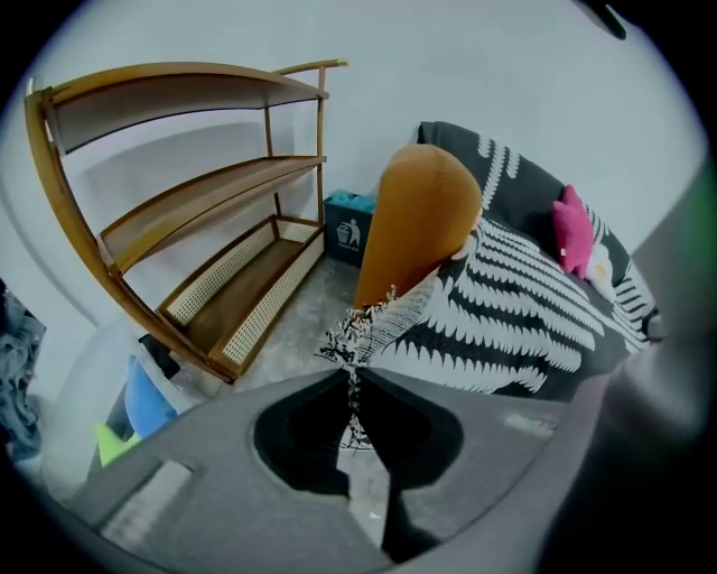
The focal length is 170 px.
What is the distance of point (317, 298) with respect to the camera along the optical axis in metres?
0.654

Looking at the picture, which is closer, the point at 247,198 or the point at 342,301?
the point at 247,198

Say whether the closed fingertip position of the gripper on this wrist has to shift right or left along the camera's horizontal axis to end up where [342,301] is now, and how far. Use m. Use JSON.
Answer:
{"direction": "left", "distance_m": 0.066}

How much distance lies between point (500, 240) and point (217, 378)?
2.984 feet

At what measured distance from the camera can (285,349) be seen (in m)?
0.503

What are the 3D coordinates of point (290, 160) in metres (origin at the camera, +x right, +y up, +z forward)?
(-0.244, 0.454, 0.523)

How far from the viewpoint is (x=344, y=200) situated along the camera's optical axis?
672 millimetres

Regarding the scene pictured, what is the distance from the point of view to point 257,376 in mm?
431

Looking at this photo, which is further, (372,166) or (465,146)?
(372,166)

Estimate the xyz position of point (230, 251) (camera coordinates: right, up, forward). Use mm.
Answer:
(-514, 130, 590)

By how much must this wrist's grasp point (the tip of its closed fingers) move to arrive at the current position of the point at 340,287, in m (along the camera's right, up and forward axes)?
(-0.079, 0.037, 0.597)

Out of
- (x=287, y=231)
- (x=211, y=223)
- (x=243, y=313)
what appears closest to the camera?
(x=211, y=223)

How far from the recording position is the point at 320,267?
0.772 metres

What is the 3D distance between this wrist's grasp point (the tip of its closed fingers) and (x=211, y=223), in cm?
33.8

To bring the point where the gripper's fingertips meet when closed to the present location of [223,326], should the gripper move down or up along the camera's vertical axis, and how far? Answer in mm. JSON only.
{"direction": "down", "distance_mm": 96}

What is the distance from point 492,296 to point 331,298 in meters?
0.539

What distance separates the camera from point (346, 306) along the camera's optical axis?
64.6 cm

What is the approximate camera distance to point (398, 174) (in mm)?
116

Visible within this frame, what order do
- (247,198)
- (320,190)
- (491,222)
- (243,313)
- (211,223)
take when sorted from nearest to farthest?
1. (211,223)
2. (247,198)
3. (243,313)
4. (491,222)
5. (320,190)

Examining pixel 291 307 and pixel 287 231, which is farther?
pixel 287 231

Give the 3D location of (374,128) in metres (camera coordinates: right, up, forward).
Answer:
(0.072, 0.625, 0.538)

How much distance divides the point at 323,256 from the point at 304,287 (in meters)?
0.208

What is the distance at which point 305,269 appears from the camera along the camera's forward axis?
0.670 meters

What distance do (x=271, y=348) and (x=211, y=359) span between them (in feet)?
0.666

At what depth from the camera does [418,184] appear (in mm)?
110

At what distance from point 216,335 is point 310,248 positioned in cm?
47.3

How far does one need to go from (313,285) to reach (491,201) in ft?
2.575
